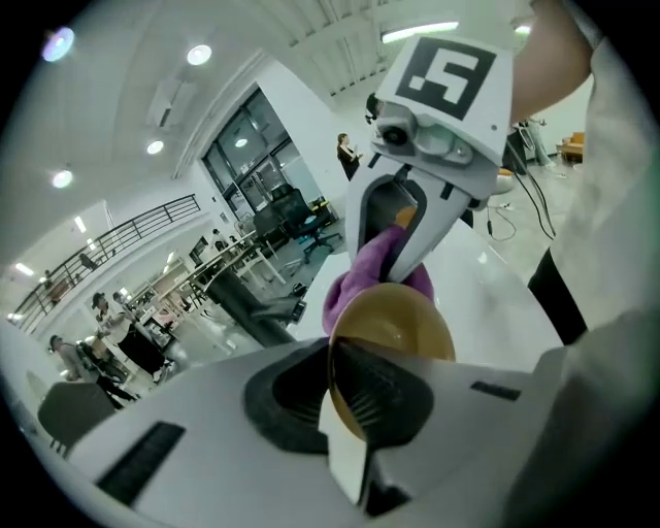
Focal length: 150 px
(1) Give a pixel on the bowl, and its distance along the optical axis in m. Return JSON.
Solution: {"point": [397, 317], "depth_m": 0.13}
